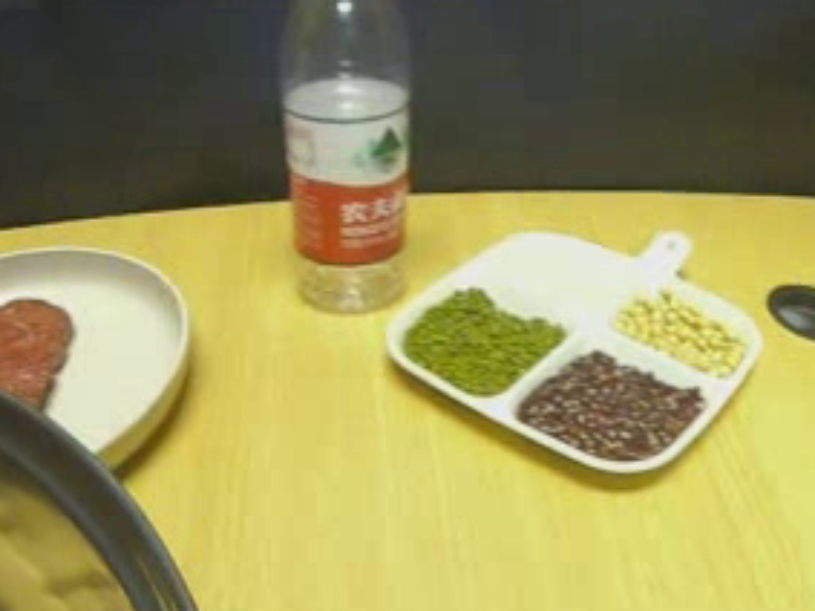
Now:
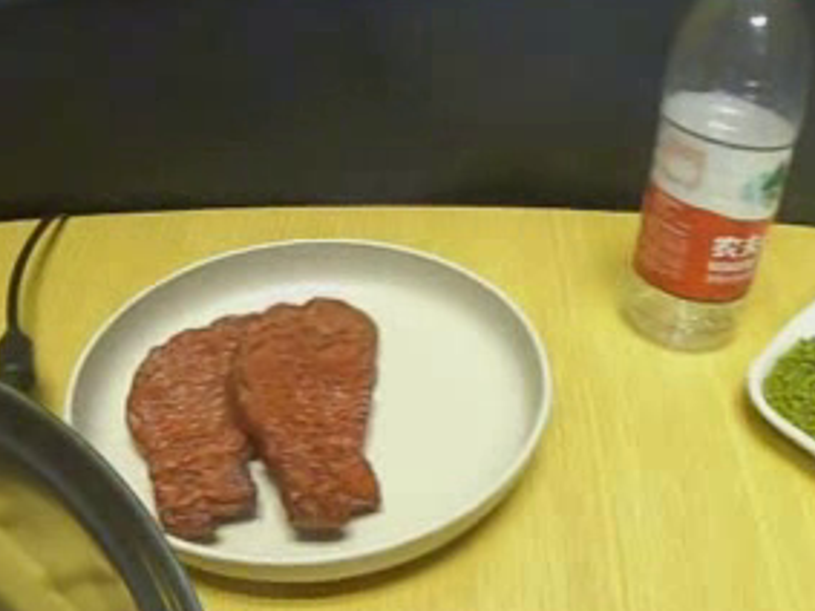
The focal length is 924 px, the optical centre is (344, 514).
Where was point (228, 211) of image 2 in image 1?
out of view
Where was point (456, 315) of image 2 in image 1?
[131, 301]
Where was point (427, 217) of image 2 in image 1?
[145, 222]
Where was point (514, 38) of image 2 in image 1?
[198, 54]
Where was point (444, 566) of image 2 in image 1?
hidden
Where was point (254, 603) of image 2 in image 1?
out of view
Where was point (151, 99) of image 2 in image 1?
out of view
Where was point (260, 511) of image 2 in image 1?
out of view
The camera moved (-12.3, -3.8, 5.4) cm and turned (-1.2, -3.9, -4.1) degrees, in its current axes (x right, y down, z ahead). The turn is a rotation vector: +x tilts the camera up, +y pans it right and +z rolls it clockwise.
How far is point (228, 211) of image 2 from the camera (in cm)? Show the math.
In image 1: out of view, so can't triangulate
Depth by eye ~ 53.7 cm
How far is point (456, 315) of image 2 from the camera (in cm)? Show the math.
In image 1: (131, 301)
Lens distortion: too large to triangulate
Depth by eye ~ 42.6 cm
